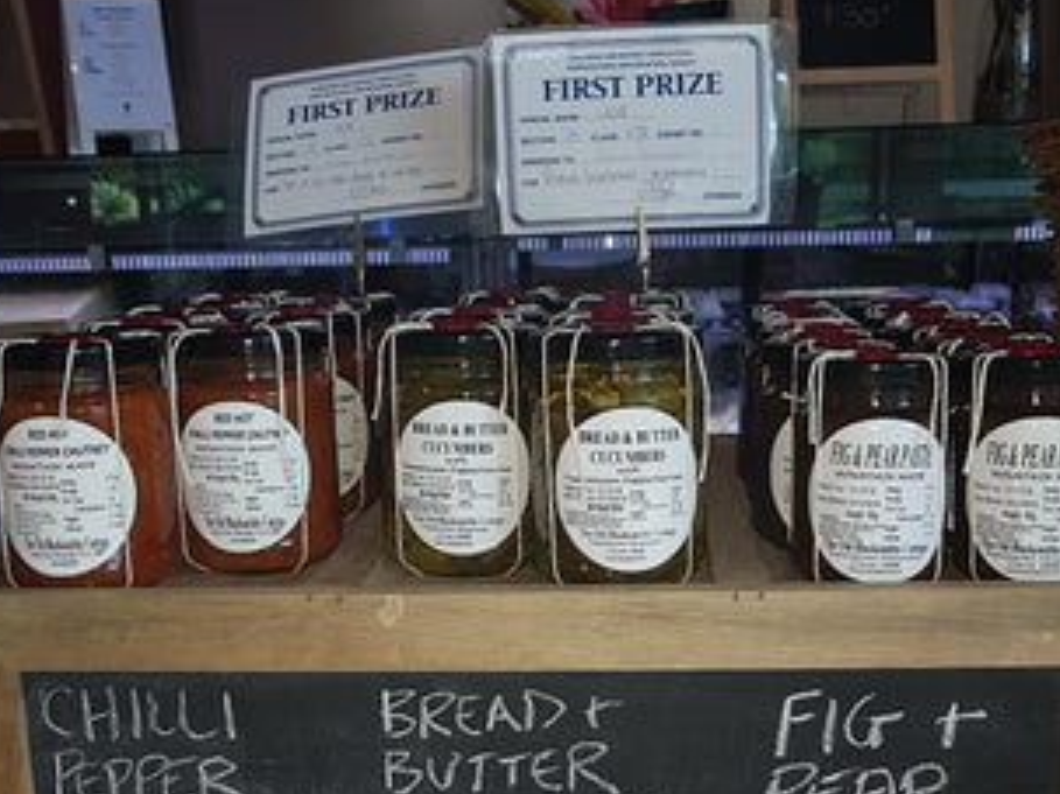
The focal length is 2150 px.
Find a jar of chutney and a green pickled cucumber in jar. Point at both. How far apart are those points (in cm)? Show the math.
Jar of chutney: at (82, 459), depth: about 93.1 cm
Green pickled cucumber in jar: at (456, 449), depth: about 93.9 cm
Offset across the image: about 16.2 cm
Depth offset = 93.9 - 93.1 = 0.8 cm
Straight-line distance = sqrt(offset across the image^2 + depth offset^2) = sqrt(16.2^2 + 0.8^2) = 16.2 cm
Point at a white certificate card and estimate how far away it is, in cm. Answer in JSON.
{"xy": [634, 127], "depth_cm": 107.5}
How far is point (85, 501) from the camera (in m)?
0.939
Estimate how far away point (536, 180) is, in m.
1.084
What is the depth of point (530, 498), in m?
0.968
